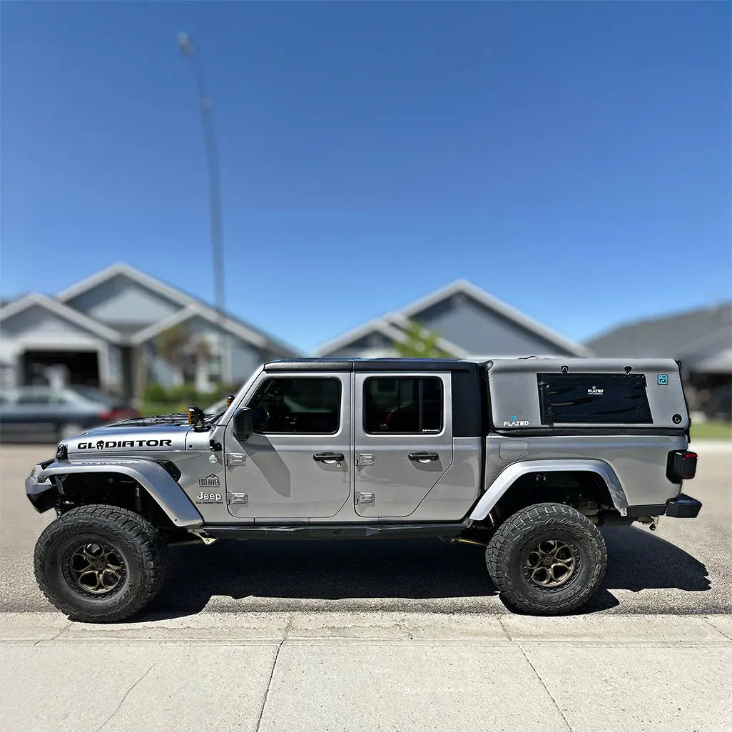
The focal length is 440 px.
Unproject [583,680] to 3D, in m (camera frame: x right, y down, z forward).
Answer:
(1.28, 1.85, 2.60)

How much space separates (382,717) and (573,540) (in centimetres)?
186

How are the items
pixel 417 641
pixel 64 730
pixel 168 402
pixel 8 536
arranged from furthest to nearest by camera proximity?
pixel 168 402 > pixel 8 536 > pixel 417 641 > pixel 64 730

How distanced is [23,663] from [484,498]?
3.19 metres

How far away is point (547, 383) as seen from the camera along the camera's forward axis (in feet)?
11.3

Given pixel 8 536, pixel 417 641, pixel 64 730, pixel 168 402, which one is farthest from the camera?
pixel 168 402

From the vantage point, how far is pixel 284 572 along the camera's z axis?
403 cm

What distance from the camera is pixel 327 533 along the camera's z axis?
3.35m

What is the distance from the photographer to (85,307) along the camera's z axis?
23.5 meters

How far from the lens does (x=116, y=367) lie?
21.5m

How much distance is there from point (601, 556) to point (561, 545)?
11.6 inches

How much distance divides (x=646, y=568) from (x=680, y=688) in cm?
184

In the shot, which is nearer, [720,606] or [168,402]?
[720,606]

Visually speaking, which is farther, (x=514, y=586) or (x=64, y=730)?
(x=514, y=586)

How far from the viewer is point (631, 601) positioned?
3.59m

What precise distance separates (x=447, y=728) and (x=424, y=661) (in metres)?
0.52

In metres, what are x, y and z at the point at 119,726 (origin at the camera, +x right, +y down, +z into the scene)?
(-1.25, 1.83, 2.24)

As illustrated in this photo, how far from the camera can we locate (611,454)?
3.38 m

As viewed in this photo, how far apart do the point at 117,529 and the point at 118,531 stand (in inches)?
0.7

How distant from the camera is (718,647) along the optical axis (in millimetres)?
2926

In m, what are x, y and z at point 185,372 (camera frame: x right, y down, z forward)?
(-8.89, 0.30, 21.73)

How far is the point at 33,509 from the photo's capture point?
5934 mm
